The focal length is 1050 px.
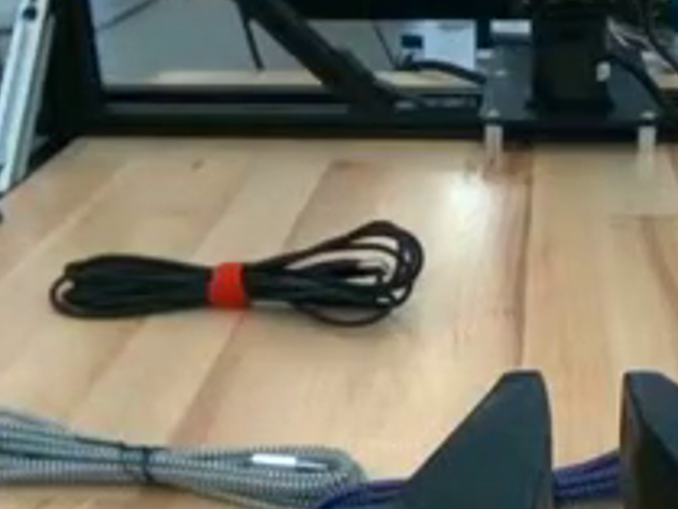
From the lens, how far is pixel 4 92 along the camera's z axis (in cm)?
73.9

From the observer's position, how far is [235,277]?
53.6 centimetres

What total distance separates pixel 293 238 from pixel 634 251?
193 millimetres

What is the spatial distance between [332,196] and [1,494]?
1.023 ft

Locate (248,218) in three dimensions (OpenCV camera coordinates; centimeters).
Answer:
(-5.1, -2.1, 64.3)

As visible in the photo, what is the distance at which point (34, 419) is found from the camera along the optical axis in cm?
43.8

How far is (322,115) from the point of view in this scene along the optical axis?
775 millimetres

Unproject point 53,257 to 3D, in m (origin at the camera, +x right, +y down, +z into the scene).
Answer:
(-0.154, 0.001, 0.611)

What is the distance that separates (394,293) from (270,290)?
0.06 meters

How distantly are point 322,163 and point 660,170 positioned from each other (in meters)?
0.23

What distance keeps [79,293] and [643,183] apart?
34.7 centimetres

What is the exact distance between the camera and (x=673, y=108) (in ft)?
2.42

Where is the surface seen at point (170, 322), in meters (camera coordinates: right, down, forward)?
(-0.079, 0.033, 0.531)

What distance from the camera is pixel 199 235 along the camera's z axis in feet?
2.06

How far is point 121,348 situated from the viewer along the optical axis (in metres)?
0.51

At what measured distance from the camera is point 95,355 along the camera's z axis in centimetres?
50.7

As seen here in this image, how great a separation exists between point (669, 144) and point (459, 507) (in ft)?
2.27

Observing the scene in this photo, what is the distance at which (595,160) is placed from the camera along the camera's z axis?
2.303 feet
